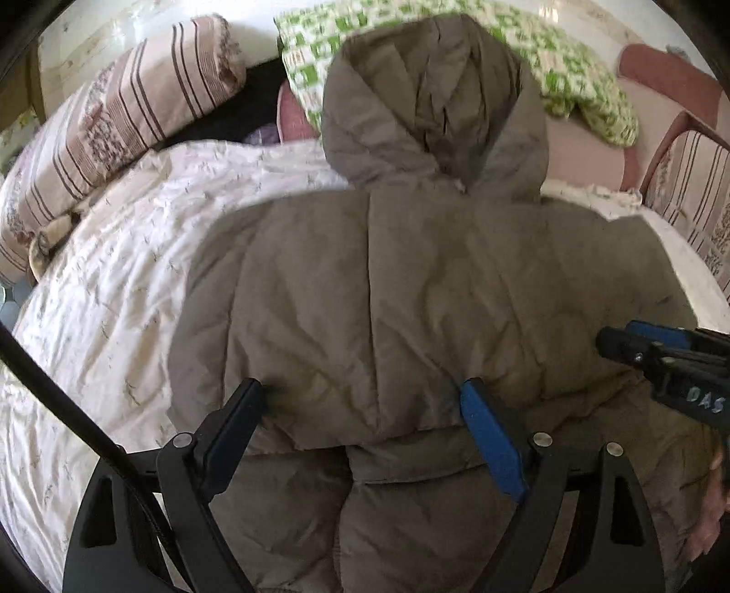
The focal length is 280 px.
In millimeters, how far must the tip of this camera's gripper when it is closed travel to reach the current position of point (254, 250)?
98

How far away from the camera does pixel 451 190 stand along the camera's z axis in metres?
0.27

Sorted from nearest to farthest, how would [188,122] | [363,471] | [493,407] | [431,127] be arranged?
[493,407]
[363,471]
[431,127]
[188,122]

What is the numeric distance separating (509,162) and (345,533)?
0.37 meters

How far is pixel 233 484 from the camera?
98mm

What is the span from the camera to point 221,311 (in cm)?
13.6

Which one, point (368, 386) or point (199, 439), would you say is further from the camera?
point (368, 386)

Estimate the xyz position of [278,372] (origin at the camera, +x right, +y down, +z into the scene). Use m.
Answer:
(-0.034, 0.028, 0.108)

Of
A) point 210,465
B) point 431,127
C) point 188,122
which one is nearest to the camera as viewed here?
point 210,465

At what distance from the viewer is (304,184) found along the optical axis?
0.35 metres

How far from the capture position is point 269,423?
0.338 ft

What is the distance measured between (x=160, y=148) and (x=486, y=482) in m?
0.61

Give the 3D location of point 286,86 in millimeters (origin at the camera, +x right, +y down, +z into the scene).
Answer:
(-139, -394, 380)

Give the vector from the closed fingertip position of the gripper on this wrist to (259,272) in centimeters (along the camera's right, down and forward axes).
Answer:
(-5.6, -5.2, 1.4)

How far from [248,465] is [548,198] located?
41.0 centimetres

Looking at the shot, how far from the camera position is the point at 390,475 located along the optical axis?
3.94 inches

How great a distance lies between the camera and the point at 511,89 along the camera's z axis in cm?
23.9

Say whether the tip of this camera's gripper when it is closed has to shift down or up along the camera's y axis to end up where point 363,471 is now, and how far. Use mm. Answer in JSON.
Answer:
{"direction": "down", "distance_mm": 35}

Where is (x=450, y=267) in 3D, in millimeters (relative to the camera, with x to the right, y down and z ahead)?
(43, -19, 134)

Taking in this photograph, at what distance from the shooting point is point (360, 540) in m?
0.09

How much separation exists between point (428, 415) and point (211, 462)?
0.264 ft

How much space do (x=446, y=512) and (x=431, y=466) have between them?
0.02 meters

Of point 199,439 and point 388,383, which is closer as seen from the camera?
point 199,439

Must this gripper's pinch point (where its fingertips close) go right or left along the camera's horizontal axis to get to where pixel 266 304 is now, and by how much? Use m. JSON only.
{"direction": "left", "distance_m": 0.046}

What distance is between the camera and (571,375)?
108mm

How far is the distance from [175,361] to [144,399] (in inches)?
2.77
